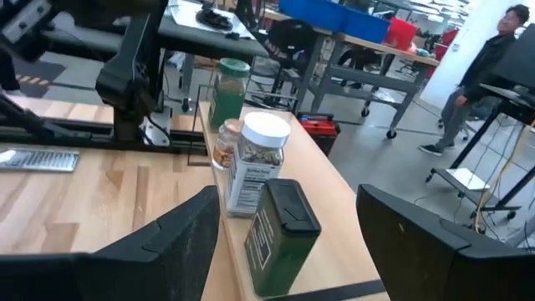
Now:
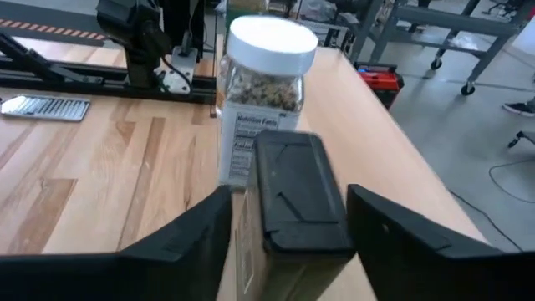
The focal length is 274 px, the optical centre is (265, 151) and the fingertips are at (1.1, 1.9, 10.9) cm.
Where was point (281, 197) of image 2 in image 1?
[285, 210]
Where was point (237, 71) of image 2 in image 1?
[247, 144]
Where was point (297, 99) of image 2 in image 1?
[280, 159]
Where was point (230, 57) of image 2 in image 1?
[243, 137]
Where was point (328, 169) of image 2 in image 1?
[304, 197]
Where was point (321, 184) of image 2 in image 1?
[302, 204]
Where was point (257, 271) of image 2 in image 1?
[276, 247]
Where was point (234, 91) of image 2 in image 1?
[246, 155]
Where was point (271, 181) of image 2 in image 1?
[279, 203]
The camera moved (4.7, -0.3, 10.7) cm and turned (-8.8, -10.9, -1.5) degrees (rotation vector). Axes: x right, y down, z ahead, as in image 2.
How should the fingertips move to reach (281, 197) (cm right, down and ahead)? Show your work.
Match in image 1: (285, 210)
Lens distortion: small
Without the rotation = (285, 210) rotated by (8.8, 10.9, 1.5) degrees = (337, 169)
Disparity in x = 337 − 281 = 56 px
Pixels from centre = 337 − 265 = 72 px
Depth = (focal length × move right − pixels from centre × move ahead) ÷ disparity = (274 × 4.7 − 72 × 10.7) ÷ 56 = (1287.8 − 770.4) ÷ 56 = 517.4 ÷ 56 = 9.2 cm
Right of the camera = (x − centre x) × depth ÷ focal length = (281 − 265) × 9.2 ÷ 274 = 0.5 cm
Down from the camera = (y − centre y) × depth ÷ focal length = (197 − 151) × 9.2 ÷ 274 = 1.5 cm
Offset = (right, down, depth) − fingertips = (0.5, 1.5, 9.2) − (1.1, 1.9, 10.9) = (-0.6, -0.4, -1.7) cm
Would the fingertips close on that exact spot? yes
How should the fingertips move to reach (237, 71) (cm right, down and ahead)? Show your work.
Match in image 1: (247, 144)
Lens distortion: small
Without the rotation = (247, 144) rotated by (8.8, 10.9, 1.5) degrees = (300, 101)
Disparity in x = 300 − 237 = 63 px
Pixels from centre = 300 − 265 = 35 px
Depth = (focal length × move right − pixels from centre × move ahead) ÷ disparity = (274 × 4.7 − 35 × 10.7) ÷ 63 = (1287.8 − 374.5) ÷ 63 = 913.3 ÷ 63 = 14.5 cm
Right of the camera = (x − centre x) × depth ÷ focal length = (237 − 265) × 14.5 ÷ 274 = -1.5 cm
Down from the camera = (y − centre y) × depth ÷ focal length = (71 − 151) × 14.5 ÷ 274 = -4.2 cm
Offset = (right, down, depth) − fingertips = (-1.5, -4.2, 14.5) − (1.1, 1.9, 10.9) = (-2.6, -6.1, 3.6) cm
Would the fingertips close on that exact spot? no
